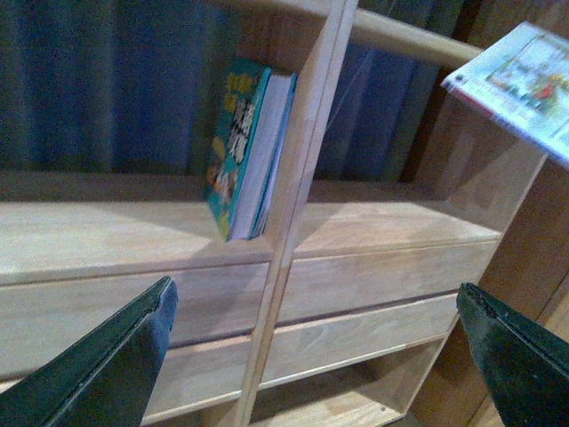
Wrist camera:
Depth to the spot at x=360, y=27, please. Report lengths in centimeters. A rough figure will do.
roughly 43 cm

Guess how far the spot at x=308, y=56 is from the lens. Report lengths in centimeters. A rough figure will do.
roughly 43 cm

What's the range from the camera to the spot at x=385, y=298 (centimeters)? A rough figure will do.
roughly 72 cm

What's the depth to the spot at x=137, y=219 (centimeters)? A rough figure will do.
roughly 53 cm

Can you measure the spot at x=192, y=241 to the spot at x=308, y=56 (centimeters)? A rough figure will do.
roughly 29 cm

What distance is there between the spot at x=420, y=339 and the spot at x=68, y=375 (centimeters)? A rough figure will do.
roughly 94 cm

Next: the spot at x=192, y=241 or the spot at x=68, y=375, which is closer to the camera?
the spot at x=68, y=375

